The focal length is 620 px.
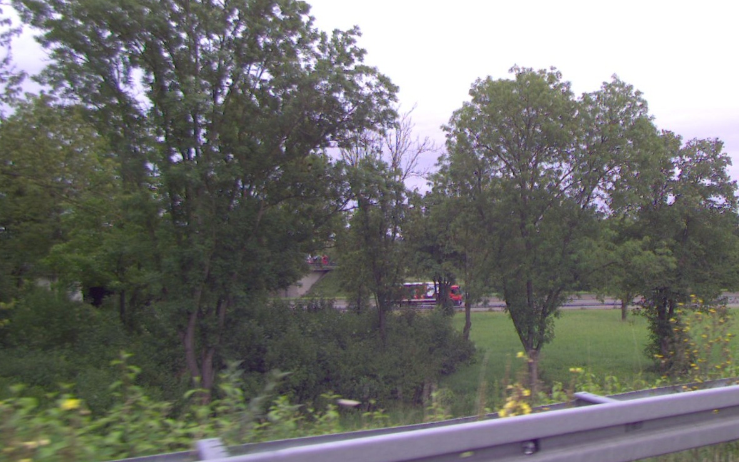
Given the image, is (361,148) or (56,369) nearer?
(56,369)

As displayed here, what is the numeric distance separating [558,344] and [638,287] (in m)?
13.4

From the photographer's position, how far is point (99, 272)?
111ft

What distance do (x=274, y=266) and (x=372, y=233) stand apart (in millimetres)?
8157

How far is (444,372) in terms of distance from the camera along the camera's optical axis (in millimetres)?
35132

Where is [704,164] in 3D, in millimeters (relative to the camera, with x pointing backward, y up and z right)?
(-32606, 3690, 18869)

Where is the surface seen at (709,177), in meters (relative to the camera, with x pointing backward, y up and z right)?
(-34.65, 3.17, 20.41)

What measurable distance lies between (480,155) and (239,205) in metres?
13.5

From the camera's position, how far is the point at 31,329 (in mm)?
31788

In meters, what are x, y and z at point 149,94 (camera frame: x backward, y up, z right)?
(-23.10, 4.59, -7.56)

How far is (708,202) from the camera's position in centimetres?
3405

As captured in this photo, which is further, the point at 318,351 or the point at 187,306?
the point at 318,351

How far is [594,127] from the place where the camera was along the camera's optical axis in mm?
27244

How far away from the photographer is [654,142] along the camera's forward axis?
28013 millimetres

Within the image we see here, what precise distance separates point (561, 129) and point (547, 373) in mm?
11730

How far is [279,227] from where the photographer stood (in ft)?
95.6

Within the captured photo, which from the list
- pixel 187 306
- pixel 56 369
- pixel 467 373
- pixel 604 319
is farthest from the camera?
pixel 604 319

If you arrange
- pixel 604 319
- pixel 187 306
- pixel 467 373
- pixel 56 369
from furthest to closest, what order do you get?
pixel 604 319 > pixel 467 373 > pixel 56 369 > pixel 187 306

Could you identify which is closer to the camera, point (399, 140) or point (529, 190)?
point (529, 190)

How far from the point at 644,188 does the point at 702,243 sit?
8.26 m

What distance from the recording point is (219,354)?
25.2 m

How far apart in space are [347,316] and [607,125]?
61.9 ft

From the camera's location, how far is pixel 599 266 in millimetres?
26826
